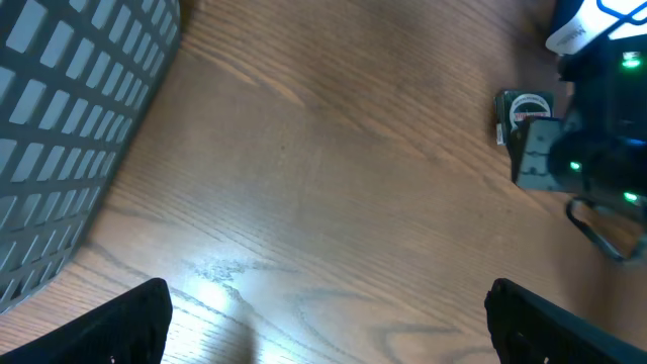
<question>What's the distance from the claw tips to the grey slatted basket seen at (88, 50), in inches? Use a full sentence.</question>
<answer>The separation between the fingertips and the grey slatted basket measures 9.0 in.</answer>
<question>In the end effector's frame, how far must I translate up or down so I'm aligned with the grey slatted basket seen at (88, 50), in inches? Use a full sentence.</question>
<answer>The up/down move of the end effector in its own frame that lines it up with the grey slatted basket seen at (88, 50) is 2.2 in up.</answer>
